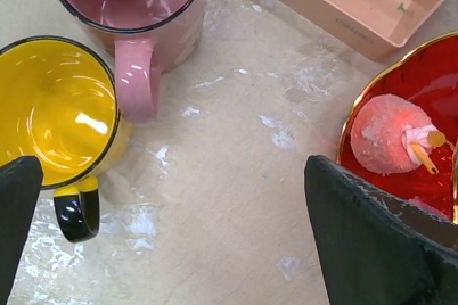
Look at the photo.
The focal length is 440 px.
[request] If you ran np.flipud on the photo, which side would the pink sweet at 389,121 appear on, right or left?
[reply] Right.
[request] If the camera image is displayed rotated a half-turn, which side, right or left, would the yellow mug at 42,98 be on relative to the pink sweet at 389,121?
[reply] Right.
